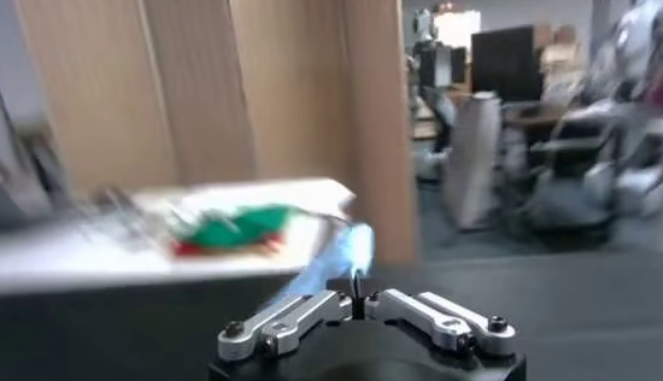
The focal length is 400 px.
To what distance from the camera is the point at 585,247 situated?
2213 mm

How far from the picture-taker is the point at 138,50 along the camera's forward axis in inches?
73.92

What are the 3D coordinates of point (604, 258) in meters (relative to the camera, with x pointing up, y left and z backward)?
(-0.101, -0.408, -0.579)

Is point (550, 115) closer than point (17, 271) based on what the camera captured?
No

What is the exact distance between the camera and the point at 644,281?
1.693ft

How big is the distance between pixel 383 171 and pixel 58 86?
1.502 m

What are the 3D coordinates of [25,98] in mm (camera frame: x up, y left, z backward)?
(789, 2616, -3400)

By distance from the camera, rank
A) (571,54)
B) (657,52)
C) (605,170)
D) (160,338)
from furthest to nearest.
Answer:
(571,54), (605,170), (657,52), (160,338)

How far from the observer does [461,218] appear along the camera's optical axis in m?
2.704

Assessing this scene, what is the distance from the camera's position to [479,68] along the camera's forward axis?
2.167 meters

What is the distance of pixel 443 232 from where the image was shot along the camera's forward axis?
270.6 cm

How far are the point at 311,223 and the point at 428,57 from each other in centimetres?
255.0

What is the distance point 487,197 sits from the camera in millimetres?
2537

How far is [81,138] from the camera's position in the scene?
6.098 ft

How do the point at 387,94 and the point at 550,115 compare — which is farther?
the point at 550,115

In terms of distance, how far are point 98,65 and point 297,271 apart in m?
1.701

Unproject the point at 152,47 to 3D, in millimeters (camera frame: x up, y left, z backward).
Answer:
(682, 855, -1893)

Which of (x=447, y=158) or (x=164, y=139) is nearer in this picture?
(x=164, y=139)

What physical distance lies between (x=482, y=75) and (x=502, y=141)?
15.80 inches

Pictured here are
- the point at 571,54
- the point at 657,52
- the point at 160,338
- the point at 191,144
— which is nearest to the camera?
the point at 160,338

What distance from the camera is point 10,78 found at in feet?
10.945

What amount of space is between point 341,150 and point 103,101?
1149mm

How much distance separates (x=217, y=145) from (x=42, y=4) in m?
0.922
